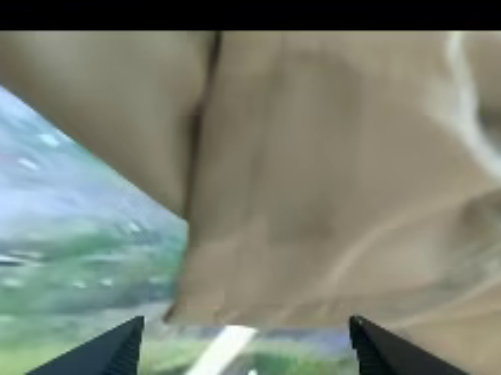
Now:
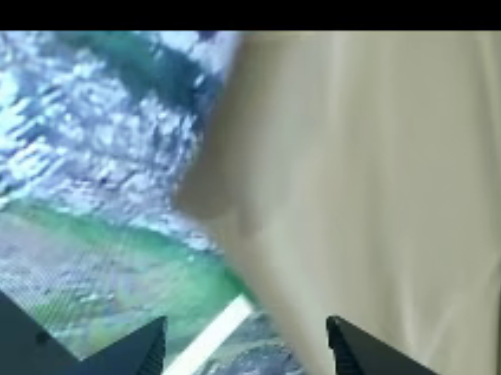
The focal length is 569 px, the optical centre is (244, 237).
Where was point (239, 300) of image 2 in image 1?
moved
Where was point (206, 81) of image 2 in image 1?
moved
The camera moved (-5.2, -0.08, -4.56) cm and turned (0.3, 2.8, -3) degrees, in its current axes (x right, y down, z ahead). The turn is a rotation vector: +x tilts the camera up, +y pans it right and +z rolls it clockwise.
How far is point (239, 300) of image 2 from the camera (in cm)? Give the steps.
In image 1: it moved, so can't triangulate
Depth ~ 25.4 cm
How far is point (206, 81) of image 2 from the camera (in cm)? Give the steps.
In image 1: it moved, so can't triangulate
Depth ~ 20.7 cm
